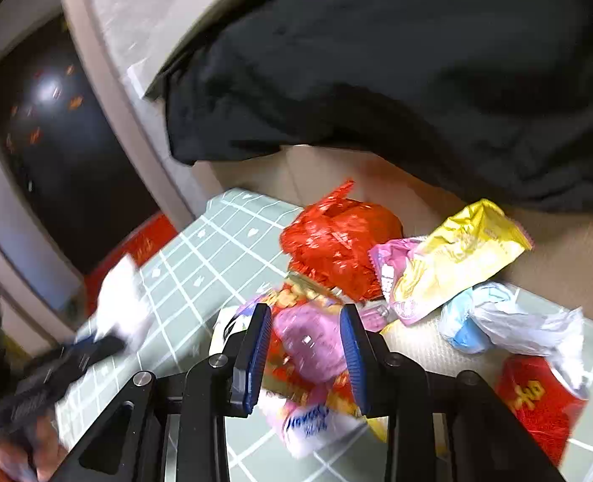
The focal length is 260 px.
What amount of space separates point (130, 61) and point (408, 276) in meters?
0.795

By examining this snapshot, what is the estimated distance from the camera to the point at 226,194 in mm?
515

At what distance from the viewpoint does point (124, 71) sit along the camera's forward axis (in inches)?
18.34

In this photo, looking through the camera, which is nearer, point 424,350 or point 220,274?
point 424,350

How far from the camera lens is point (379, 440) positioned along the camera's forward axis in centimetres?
12.4

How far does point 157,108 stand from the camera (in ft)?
1.876

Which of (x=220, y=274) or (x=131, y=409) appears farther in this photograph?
(x=220, y=274)

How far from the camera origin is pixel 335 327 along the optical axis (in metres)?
0.144

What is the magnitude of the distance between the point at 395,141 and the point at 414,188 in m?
0.060

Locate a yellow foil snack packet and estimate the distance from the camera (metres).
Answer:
(458, 252), 0.142 metres

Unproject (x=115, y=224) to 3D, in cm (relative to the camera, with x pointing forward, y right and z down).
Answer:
(174.4, -148.3, -13.6)

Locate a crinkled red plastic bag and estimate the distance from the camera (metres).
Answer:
(340, 240), 0.193 metres

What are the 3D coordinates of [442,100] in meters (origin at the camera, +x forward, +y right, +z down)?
(0.096, 0.069, -0.067)

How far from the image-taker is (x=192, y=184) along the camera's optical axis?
72.6 cm

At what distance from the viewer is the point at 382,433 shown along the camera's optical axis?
0.115m

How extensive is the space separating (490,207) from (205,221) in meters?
0.410

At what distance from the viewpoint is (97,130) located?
4.541ft

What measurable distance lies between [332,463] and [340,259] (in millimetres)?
151

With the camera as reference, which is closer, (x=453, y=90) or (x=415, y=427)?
(x=415, y=427)
